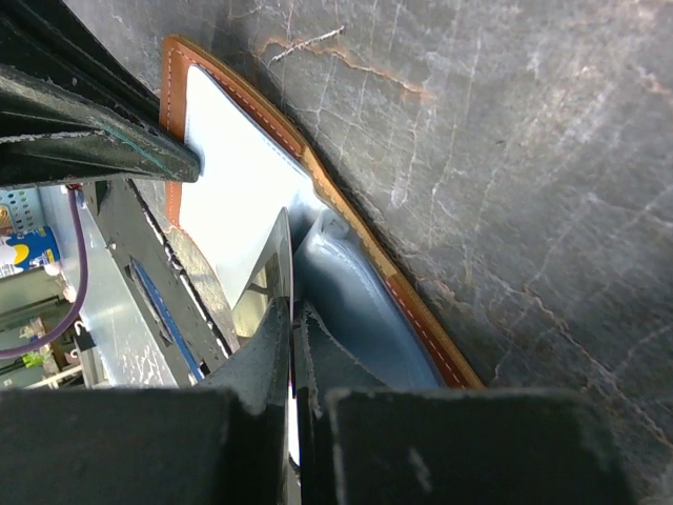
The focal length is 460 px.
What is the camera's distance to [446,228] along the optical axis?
10.2cm

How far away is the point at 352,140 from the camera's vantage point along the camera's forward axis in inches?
4.55

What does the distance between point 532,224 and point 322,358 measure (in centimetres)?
4.8

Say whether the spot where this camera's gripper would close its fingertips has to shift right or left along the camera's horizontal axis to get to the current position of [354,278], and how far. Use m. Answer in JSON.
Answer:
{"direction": "right", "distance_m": 0.018}

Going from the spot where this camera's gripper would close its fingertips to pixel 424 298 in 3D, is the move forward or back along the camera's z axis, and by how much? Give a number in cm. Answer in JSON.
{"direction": "back", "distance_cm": 3.5}

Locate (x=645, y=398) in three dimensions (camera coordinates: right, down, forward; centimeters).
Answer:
(5.2, 2.5, 8.1)

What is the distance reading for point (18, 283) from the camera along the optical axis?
5.171 metres

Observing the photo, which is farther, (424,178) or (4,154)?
(4,154)

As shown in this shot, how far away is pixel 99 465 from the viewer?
0.097 feet

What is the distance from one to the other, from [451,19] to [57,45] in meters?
0.120

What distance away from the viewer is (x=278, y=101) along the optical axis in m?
0.135

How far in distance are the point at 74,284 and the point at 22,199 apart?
6.09 inches

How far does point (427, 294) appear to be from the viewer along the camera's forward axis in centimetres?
11.3

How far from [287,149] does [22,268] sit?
71.6cm

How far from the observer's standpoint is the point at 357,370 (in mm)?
87

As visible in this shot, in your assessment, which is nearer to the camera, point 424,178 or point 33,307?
point 424,178

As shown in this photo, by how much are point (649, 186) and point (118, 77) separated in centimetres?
15.1

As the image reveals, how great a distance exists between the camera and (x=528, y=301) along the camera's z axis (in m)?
0.092

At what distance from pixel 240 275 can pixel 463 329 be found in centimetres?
9.9

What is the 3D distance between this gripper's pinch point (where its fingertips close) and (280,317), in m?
0.027

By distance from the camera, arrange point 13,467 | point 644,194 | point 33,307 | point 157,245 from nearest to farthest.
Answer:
point 13,467, point 644,194, point 157,245, point 33,307

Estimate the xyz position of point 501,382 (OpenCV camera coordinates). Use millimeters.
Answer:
(36, 29, 104)

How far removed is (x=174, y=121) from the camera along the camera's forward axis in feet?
0.513

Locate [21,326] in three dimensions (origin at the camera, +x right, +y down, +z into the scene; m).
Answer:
(-3.620, 0.854, 4.914)

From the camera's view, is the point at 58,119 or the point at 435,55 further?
the point at 58,119

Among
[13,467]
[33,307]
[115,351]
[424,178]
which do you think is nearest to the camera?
[13,467]

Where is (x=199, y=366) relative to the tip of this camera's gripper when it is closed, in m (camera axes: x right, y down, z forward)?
(-0.073, 0.055, 0.132)
